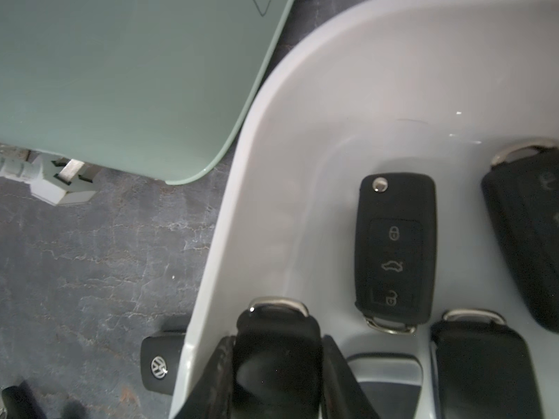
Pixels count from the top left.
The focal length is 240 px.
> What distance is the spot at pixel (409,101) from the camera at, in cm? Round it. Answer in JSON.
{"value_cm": 10}
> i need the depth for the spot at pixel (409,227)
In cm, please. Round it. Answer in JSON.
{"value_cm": 10}
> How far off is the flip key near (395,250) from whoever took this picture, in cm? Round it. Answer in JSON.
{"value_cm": 11}
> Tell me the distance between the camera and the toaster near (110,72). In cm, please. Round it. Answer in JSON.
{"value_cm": 7}
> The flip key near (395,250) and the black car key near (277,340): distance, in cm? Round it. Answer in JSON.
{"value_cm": 6}
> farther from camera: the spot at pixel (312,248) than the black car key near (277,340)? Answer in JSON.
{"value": true}
